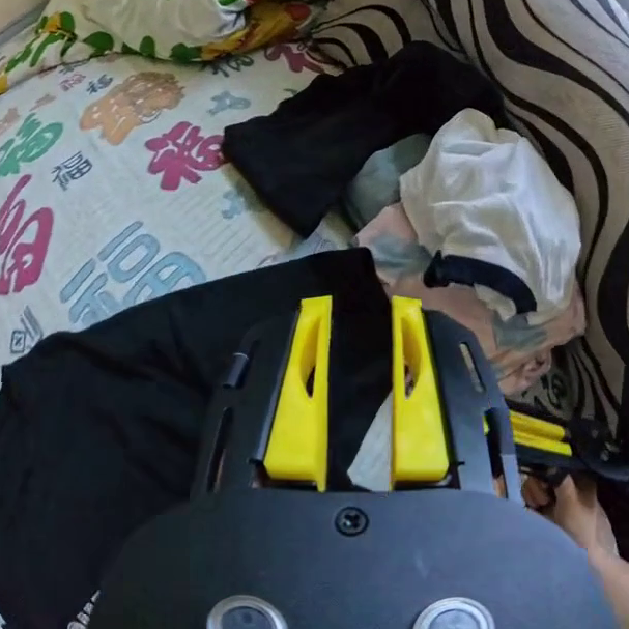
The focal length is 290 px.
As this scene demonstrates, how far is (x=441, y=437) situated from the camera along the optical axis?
0.066 m

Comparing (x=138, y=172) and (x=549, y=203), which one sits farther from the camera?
(x=138, y=172)

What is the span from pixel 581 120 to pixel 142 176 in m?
0.583

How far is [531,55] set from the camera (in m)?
0.192

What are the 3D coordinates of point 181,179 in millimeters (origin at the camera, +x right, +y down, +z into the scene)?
(-198, -189, 376)

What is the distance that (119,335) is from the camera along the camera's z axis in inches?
11.48

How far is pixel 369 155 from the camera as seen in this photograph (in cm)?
34.0

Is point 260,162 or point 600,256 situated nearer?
point 600,256

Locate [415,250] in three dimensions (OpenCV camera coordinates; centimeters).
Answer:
(11.5, -7.3, 31.4)

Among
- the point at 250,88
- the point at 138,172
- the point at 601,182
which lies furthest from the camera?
the point at 250,88

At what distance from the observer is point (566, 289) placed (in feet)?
0.758

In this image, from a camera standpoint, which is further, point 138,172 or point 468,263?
point 138,172

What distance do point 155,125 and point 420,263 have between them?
19.05 inches

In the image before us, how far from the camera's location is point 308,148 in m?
0.358

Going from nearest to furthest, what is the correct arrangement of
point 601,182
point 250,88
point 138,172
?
point 601,182 < point 138,172 < point 250,88

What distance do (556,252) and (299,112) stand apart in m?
0.413

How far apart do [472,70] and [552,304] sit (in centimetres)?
32.3

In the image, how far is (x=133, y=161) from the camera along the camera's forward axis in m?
0.371

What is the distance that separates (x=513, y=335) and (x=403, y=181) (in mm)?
231

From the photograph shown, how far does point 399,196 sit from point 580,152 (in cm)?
23.2

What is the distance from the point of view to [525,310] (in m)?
0.244

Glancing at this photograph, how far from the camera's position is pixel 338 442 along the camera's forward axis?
0.314 metres

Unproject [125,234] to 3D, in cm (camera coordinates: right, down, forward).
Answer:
(-25.5, -9.9, 33.9)
